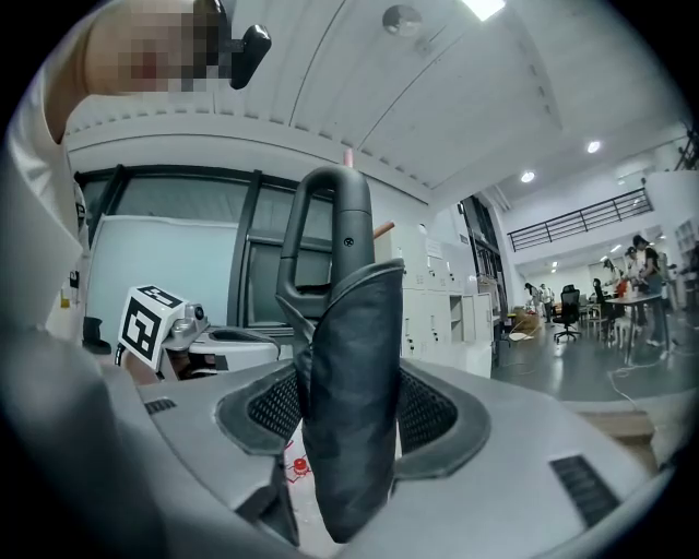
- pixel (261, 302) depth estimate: 137 centimetres
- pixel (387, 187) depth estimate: 179 centimetres
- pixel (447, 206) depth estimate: 205 centimetres
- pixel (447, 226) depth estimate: 231 centimetres
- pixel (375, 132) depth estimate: 128 centimetres
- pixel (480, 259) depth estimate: 362 centimetres
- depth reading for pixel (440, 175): 179 centimetres
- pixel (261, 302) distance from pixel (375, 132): 194 centimetres
